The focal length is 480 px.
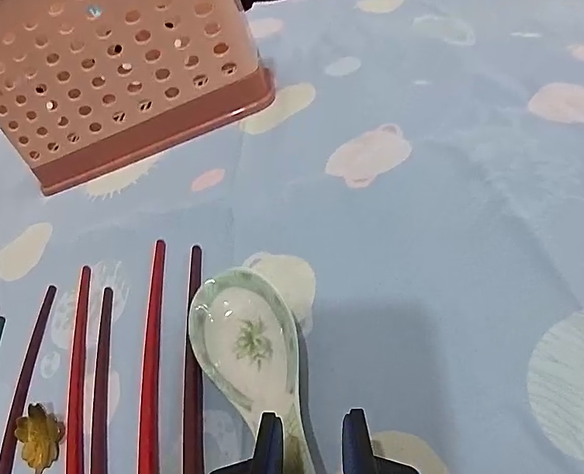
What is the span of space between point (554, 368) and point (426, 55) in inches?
8.68

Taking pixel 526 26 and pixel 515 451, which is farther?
pixel 526 26

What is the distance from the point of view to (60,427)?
178 millimetres

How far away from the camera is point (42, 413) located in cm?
17.6

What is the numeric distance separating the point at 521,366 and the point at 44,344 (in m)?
0.21

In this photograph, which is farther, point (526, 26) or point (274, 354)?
point (526, 26)

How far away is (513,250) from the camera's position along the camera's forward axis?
6.42 inches

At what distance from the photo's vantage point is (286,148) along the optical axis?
0.25 metres

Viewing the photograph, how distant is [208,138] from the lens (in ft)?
0.96

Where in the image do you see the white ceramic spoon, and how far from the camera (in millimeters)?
(250, 347), 165 millimeters

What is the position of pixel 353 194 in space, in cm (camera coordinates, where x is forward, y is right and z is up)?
(21.0, 2.7, 1.9)

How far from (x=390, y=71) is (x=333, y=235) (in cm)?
13.9

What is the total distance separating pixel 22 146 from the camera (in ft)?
0.99

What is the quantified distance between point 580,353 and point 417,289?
0.202ft

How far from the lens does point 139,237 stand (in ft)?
0.80

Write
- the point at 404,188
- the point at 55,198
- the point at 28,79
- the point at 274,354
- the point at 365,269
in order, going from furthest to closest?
the point at 55,198
the point at 28,79
the point at 404,188
the point at 365,269
the point at 274,354

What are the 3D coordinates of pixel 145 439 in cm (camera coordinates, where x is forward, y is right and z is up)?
(16.0, -5.5, -7.3)

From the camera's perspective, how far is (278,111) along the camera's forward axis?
284 millimetres
